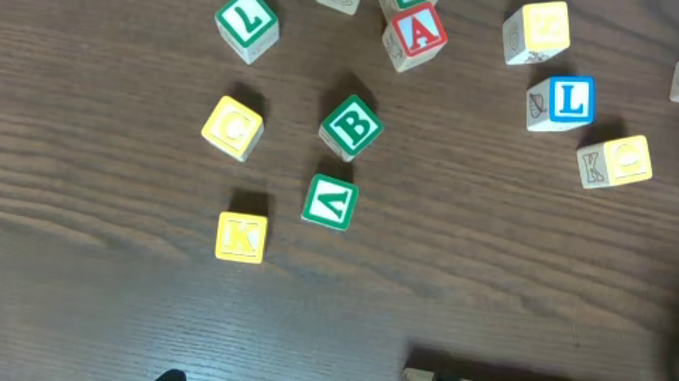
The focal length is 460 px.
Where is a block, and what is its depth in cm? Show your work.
Pixel: (246, 17)
Edges: (227, 43), (268, 7)
Size in the image = √((268 − 227)² + (43 − 7)²) = 55 px
Physical size ≈ 3.4 cm
Depth = focal length × physical size / size in the image = 460 × 3.4 / 55 = 28.4 cm
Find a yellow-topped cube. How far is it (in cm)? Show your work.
Pixel: (233, 129)
Edges: (212, 115), (256, 143)
Size in the image = √((256 − 212)² + (143 − 115)²) = 52 px
Physical size ≈ 3.3 cm
Depth = focal length × physical size / size in the image = 460 × 3.3 / 52 = 29.2 cm
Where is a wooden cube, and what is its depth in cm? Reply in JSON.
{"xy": [537, 27], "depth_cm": 29.7}
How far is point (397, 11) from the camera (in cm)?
29.8
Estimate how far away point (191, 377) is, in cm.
32.6
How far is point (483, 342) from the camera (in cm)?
33.3
